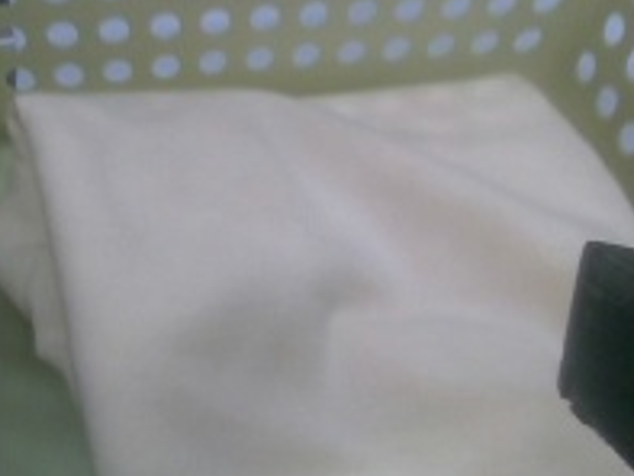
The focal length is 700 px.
Of the two, pixel (x=629, y=104) and pixel (x=542, y=471), which is closest to the camera?
pixel (x=542, y=471)
Estimate how far from the lens the cloth located at (x=339, y=329) is. A rough figure will do.
around 16cm
What's the spatial distance between pixel (x=542, y=471) and the cloth located at (x=339, y=329)? A rough figure will do.
around 5cm
Which would the camera see as farther away: pixel (x=239, y=204) or pixel (x=281, y=46)?
pixel (x=281, y=46)
